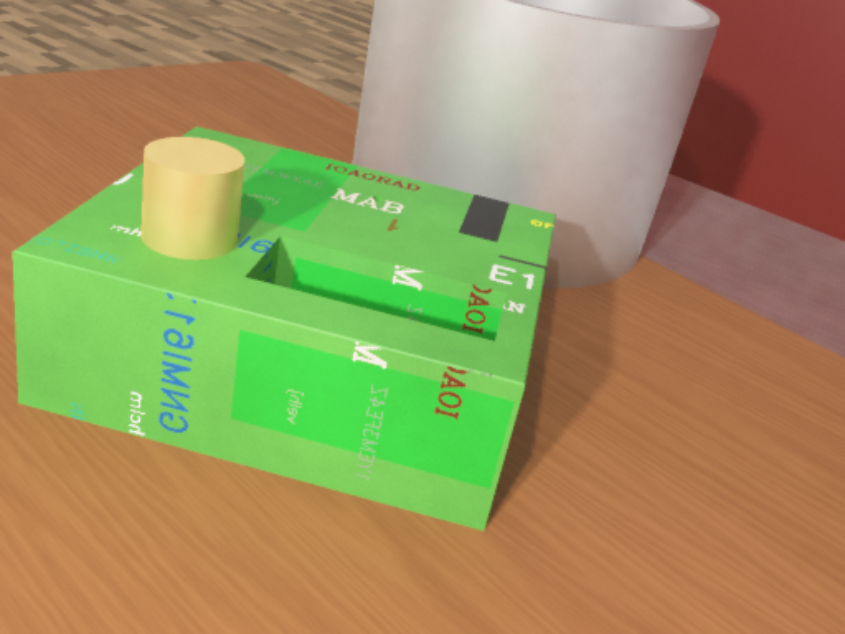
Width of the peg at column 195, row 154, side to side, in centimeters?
2.9 cm.
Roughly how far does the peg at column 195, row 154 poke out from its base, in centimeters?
2.7 cm.
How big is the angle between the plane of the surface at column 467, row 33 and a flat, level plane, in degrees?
90°.
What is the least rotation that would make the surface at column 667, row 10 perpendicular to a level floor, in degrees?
0°.
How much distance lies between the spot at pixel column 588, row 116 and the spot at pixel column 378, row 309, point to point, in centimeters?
13.9 cm.
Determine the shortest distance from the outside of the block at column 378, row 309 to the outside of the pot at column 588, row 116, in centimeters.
3.6 cm.
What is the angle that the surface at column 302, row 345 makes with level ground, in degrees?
90°.
